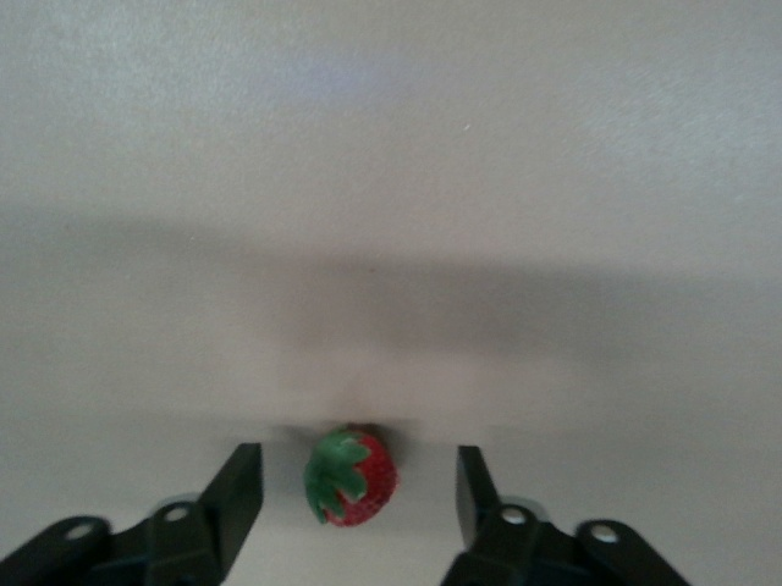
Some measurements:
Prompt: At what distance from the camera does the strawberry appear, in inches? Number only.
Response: 5.9

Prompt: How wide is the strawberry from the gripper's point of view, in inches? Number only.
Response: 1.2

